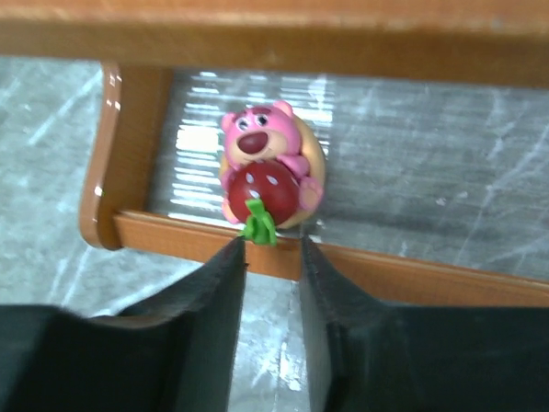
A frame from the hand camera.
Say the depth of the spot at (28, 148). I need it in millimetres.
=> 246
In terms of distance to the camera, which is greater: the spot at (227, 273) or the spot at (408, 114)?
=> spot at (408, 114)
In this picture, how far from the camera is the spot at (281, 78) in millimetres?
=> 209
How far does the spot at (509, 104) lie from the point of view of this shot in millimetres?
=> 178
What's the distance from my viewpoint to the spot at (429, 120) in millimetres?
=> 187
Depth to the spot at (411, 248), please. I need it in millimetres.
=> 182
Estimate the distance that separates the spot at (281, 78) and the spot at (227, 273). I need it in millimetres.
=> 141
